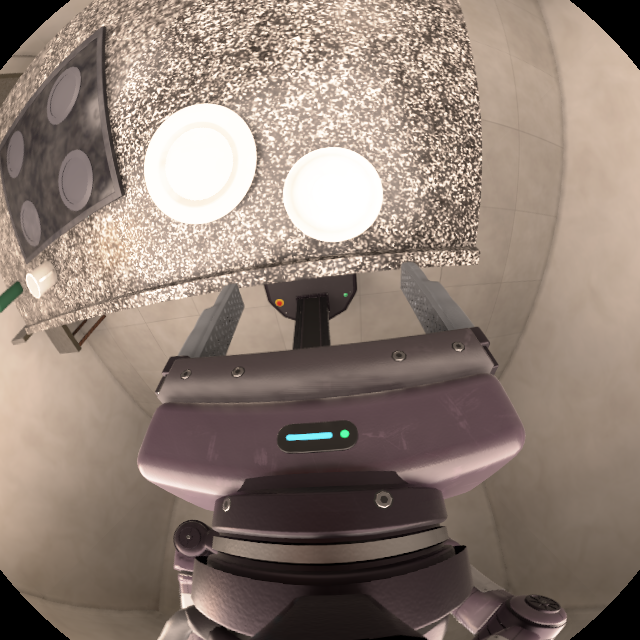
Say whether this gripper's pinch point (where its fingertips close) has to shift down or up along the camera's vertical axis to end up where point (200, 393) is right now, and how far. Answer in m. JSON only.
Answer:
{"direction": "down", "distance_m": 0.047}

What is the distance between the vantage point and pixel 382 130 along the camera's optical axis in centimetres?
35.9

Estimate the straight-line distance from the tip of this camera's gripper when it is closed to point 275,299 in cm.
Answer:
122.2

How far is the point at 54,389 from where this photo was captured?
1.309 m

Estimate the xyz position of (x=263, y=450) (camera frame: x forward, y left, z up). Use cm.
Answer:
(5.1, 1.3, -3.1)

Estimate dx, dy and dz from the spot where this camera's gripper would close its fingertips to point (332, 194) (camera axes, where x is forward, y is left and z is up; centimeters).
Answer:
(27.3, -2.5, 22.1)

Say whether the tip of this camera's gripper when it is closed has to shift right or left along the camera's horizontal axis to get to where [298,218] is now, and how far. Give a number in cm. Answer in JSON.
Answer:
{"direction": "left", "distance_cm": 4.1}

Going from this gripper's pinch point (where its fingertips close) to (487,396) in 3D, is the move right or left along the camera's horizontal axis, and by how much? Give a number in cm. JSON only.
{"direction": "right", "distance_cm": 4.5}

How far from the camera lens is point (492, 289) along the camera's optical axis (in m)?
1.622

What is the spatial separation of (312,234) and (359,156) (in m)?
0.171

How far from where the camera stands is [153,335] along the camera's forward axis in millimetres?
1838

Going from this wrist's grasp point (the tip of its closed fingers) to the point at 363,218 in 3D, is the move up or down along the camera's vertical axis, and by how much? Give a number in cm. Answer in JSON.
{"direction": "up", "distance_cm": 17.4}

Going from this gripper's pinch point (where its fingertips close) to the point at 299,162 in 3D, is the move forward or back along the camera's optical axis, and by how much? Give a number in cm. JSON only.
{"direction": "forward", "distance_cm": 19.7}

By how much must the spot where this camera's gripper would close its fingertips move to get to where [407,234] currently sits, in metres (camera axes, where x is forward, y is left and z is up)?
(0.329, -0.192, 0.163)

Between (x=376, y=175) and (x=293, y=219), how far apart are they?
17.2cm

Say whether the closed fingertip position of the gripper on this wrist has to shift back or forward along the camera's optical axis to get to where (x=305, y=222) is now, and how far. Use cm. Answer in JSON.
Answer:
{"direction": "forward", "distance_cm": 28.6}

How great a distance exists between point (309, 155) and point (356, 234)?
0.172m

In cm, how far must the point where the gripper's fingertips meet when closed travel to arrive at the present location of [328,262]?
35.7

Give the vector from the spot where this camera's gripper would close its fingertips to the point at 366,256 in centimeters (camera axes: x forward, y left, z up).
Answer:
(33.5, -9.8, 11.0)

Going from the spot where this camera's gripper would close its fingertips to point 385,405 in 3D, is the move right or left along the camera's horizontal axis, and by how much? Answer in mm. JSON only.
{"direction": "right", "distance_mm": 17}
